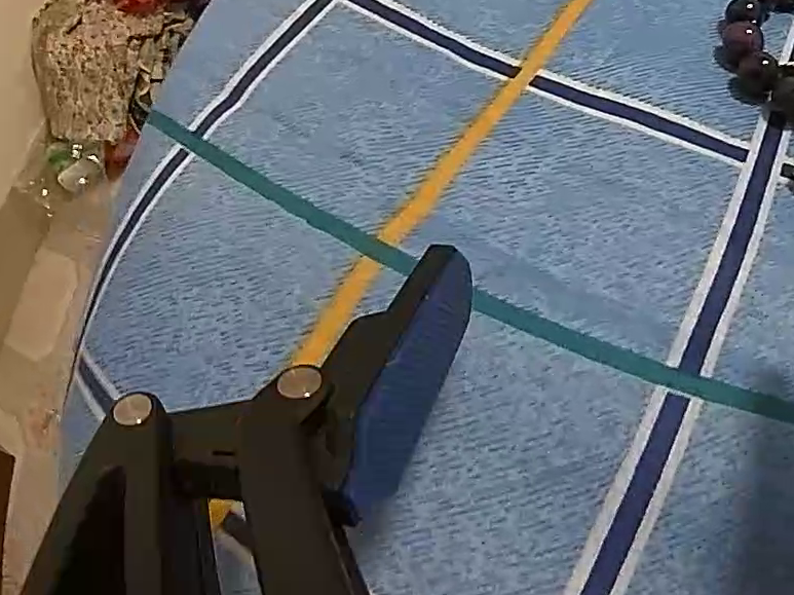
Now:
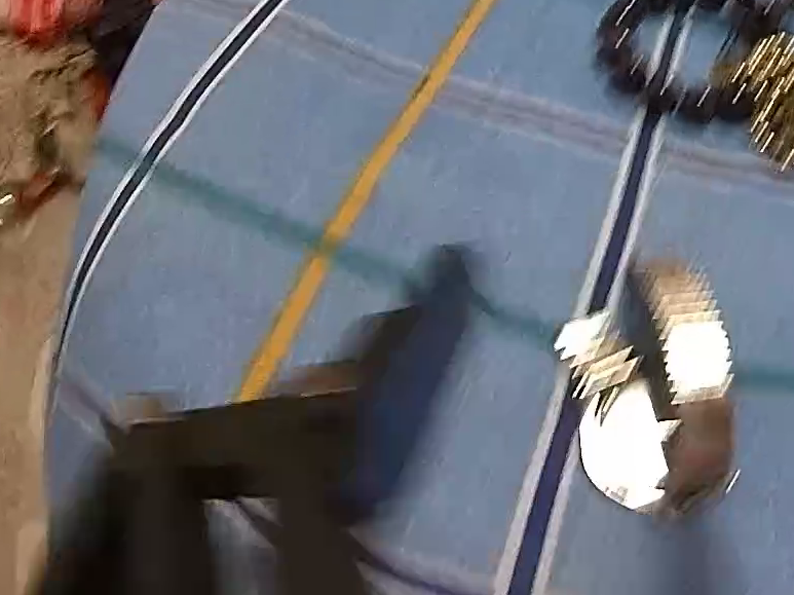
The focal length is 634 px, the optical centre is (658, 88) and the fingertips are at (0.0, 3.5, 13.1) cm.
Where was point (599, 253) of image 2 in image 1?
[708, 275]
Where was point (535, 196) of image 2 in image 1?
[636, 208]
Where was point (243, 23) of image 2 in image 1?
out of view
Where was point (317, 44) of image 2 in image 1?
[397, 24]
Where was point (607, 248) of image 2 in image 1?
[718, 270]
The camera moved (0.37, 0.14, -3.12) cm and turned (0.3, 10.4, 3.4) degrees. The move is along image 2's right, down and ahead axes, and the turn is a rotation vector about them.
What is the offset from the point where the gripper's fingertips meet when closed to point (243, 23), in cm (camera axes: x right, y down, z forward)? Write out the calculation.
Same point in image 1: out of view, so can't triangulate
Depth: about 21.3 cm
Right of the camera: about -16.6 cm
Down from the camera: about -2.6 cm
Offset = (right, down, depth) - fingertips = (-16.6, -2.6, 21.3) - (0.0, 3.5, 13.1) = (-16.6, -6.1, 8.2) cm
Between the fingers? no
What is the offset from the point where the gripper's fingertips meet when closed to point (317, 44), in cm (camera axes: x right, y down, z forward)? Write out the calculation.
Same point in image 1: (397, 24)
Lens distortion: too large to triangulate
Depth: about 21.7 cm
Right of the camera: about -13.1 cm
Down from the camera: about -1.7 cm
Offset = (right, down, depth) - fingertips = (-13.1, -1.7, 21.7) - (0.0, 3.5, 13.1) = (-13.1, -5.2, 8.6) cm
Between the fingers? no
